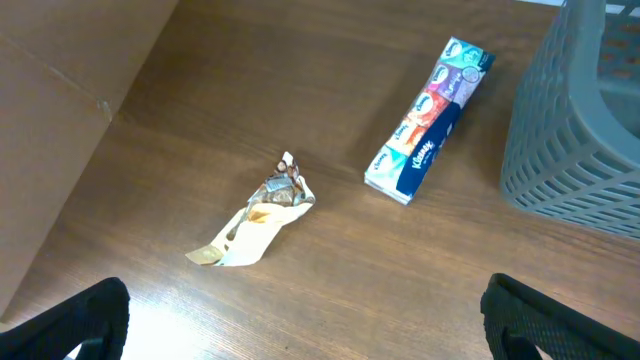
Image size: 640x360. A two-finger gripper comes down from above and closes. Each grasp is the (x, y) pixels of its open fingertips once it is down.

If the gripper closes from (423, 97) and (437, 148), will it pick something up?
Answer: No

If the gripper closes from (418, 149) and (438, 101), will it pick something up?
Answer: No

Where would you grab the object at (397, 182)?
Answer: [[404, 109], [457, 135]]

